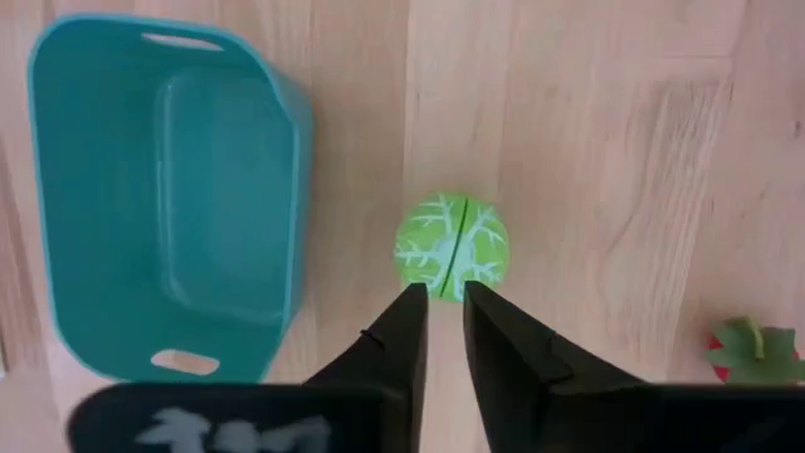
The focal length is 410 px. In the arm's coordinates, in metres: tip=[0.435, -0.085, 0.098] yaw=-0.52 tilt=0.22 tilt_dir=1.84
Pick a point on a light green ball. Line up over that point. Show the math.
Light green ball: at (453, 246)
Where the gripper would land: (453, 244)
Gap right in the picture ≈ 0.000 m
Gap up in the picture ≈ 0.000 m
Picture right, in the arm's axes = (cos(yaw), sin(yaw)) = (cos(-0.52), sin(-0.52)) = (0.868, -0.497)
Picture up, in the arm's axes = (-sin(yaw), cos(yaw)) = (0.497, 0.868)
Move = gap right × picture right + gap up × picture up = 0.000 × (0.868, -0.497) + 0.000 × (0.497, 0.868) = (0.000, 0.000) m
New position = tip + move = (0.435, -0.085) + (0.000, 0.000) = (0.435, -0.085) m
Length of the move = √(0.000² + 0.000²) = 0.000 m
Already lined up (within 0.02 m)? 0.000 < 0.02, so yes
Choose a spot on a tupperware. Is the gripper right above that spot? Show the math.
Tupperware: at (165, 189)
Where the gripper would land: (453, 244)
Gap right in the picture ≈ -0.157 m
Gap up in the picture ≈ 0.016 m
Picture right, in the arm's axes = (cos(yaw), sin(yaw)) = (cos(-0.52), sin(-0.52)) = (0.868, -0.497)
Picture up, in the arm's axes = (-sin(yaw), cos(yaw)) = (0.497, 0.868)
Move = gap right × picture right + gap up × picture up = -0.157 × (0.868, -0.497) + 0.016 × (0.497, 0.868) = (-0.128, 0.092) m
New position = tip + move = (0.435, -0.085) + (-0.128, 0.092) = (0.307, 0.007) m
Length of the move = √((-0.128)² + 0.092²) = 0.158 m
Lined up (within 0.02 m)? 0.158 ≥ 0.02, so no
